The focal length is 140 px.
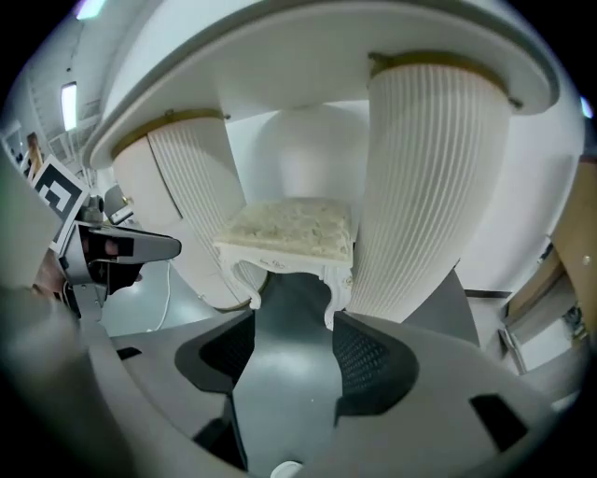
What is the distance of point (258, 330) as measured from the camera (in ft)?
1.642

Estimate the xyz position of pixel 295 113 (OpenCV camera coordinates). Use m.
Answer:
(-0.010, -0.494, 0.425)

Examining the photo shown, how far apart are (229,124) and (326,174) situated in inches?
17.01

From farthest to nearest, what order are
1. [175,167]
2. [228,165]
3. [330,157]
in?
[330,157] → [228,165] → [175,167]

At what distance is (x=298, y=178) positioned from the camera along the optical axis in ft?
1.998

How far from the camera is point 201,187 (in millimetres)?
308

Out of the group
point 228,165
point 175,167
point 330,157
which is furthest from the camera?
point 330,157

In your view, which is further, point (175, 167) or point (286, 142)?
point (286, 142)

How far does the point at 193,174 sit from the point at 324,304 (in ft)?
2.025

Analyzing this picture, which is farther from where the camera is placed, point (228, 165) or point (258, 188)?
point (258, 188)

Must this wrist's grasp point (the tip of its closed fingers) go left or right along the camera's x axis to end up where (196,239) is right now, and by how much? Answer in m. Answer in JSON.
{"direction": "left", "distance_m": 0.283}

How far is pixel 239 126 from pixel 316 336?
864mm

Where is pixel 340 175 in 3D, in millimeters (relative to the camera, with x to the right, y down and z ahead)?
(179, -281, 537)

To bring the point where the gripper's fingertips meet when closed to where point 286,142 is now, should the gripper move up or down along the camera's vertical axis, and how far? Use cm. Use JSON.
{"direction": "up", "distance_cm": 47.2}

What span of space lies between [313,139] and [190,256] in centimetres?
60.3

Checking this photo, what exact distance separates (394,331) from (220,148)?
19.16 inches

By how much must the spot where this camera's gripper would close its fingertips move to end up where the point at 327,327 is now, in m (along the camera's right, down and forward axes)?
(0.118, 0.262, 0.362)

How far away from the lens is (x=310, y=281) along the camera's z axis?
1.976 feet

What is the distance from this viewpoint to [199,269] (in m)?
0.402

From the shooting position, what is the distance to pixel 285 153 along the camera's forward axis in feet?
1.791

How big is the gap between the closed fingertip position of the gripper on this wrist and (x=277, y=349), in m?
0.499

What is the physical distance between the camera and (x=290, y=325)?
1.655 feet

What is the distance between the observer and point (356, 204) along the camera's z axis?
549 mm

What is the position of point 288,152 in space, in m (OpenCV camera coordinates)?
(-0.040, -0.385, 0.540)

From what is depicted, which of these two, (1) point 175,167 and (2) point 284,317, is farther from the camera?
(2) point 284,317

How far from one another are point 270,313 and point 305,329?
0.154 metres

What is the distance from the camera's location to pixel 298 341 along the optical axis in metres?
0.465
